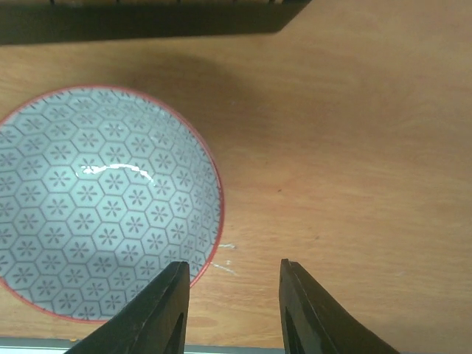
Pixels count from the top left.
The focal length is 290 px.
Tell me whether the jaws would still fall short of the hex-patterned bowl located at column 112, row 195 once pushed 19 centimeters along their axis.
No.
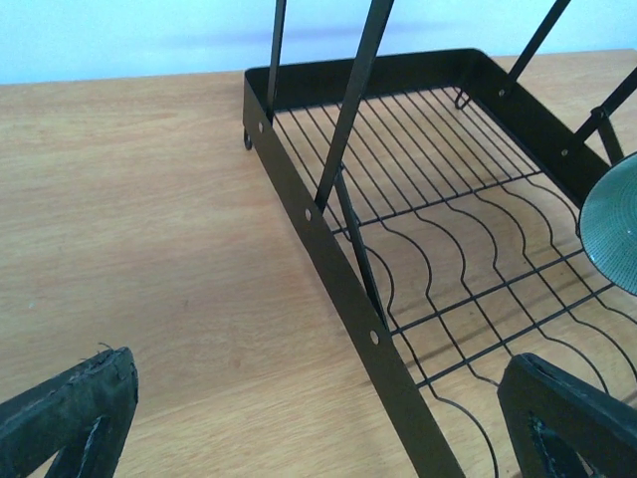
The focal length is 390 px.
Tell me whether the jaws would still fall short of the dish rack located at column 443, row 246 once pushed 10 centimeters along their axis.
Yes.
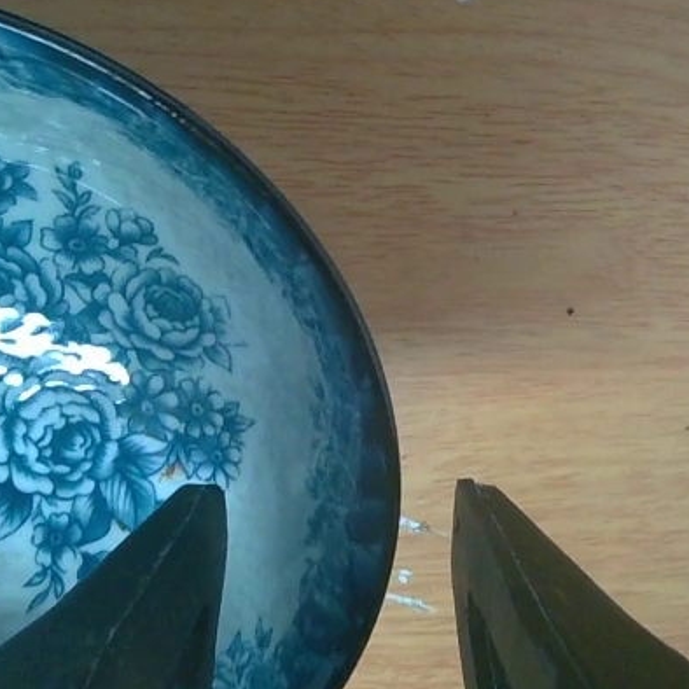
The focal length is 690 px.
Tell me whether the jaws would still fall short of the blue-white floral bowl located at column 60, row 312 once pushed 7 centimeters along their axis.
No.
